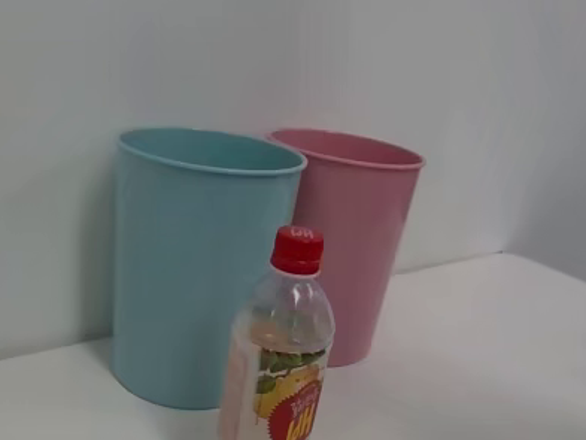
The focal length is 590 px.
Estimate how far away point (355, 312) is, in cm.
60.8
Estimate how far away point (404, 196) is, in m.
0.569
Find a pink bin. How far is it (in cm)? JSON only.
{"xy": [357, 240], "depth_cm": 56.7}
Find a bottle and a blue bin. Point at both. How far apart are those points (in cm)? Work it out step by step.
Bottle: at (273, 384), depth ≈ 37.8 cm
Blue bin: at (199, 264), depth ≈ 46.6 cm
Gap in the image plane ≈ 9.9 cm
Depth gap = 46.6 − 37.8 = 8.8 cm
Total distance = √(gap in the image plane² + depth gap²) = √(9.9² + 8.8²) = 13.2 cm
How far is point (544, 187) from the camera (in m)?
1.063
